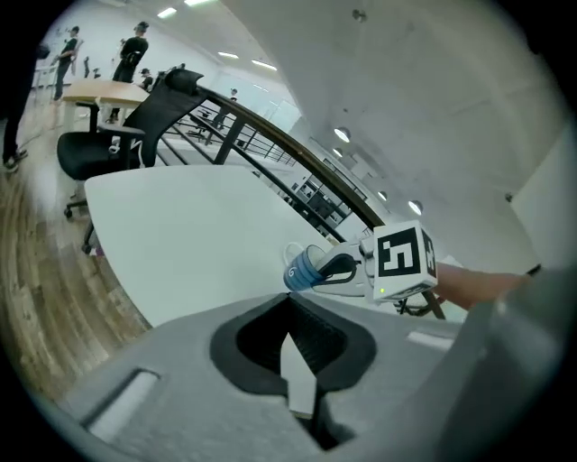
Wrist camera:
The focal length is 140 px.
- Estimate the distance between the camera and pixel (x=365, y=284). Round it.
- 17 centimeters.
- Estimate the distance between the camera and pixel (x=169, y=280). Round it.
- 15 centimeters.
- Estimate the distance between the camera and the blue cup at (x=304, y=270). Round it.
- 24 centimeters.
- Estimate the distance between the camera and pixel (x=217, y=290). Round it.
- 19 centimeters.
- Estimate the distance between the camera and pixel (x=174, y=265). Round it.
- 17 centimeters.
